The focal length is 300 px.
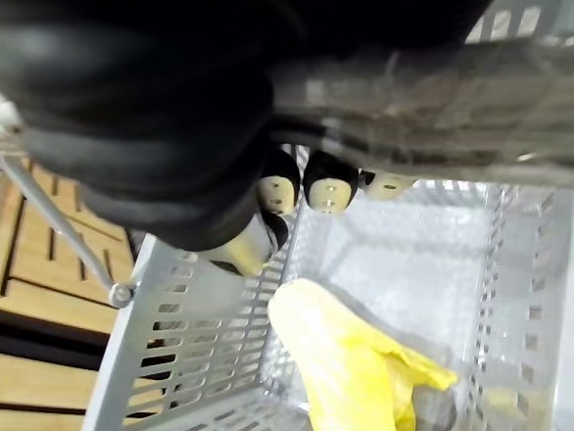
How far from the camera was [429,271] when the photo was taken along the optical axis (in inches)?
11.71

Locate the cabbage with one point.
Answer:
[349,372]

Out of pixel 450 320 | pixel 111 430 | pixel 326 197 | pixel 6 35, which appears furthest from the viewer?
pixel 450 320

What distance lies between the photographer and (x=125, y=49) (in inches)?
1.69

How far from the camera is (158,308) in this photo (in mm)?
213

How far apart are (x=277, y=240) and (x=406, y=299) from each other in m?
0.232

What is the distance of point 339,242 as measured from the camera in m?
0.343

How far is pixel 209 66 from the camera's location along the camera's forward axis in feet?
0.168

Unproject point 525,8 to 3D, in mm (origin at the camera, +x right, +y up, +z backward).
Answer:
(129, 112, -162)

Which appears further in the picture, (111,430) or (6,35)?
(111,430)

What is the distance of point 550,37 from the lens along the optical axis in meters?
0.052

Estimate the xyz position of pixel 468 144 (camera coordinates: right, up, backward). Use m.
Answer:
(0.041, 0.016, -0.068)

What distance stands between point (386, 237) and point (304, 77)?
28.4 centimetres

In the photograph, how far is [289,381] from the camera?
0.296 m

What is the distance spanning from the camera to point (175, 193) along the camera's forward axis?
0.062 metres

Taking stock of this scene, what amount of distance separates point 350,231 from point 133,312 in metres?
0.233

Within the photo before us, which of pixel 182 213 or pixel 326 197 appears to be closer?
pixel 182 213

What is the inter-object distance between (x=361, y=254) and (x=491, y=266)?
0.390ft
